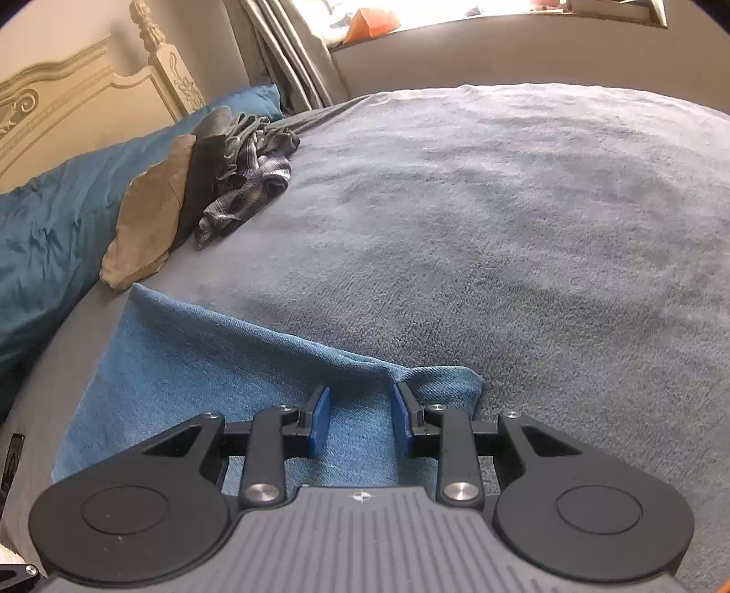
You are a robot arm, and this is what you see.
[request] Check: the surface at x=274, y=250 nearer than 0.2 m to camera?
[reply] No
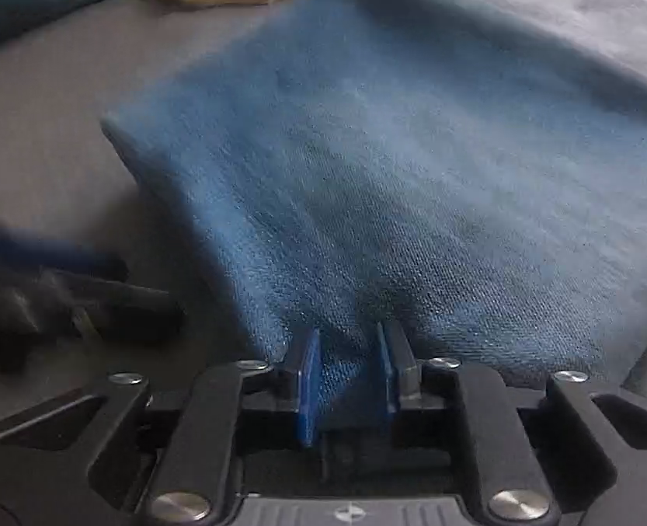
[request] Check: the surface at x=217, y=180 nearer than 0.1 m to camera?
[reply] No
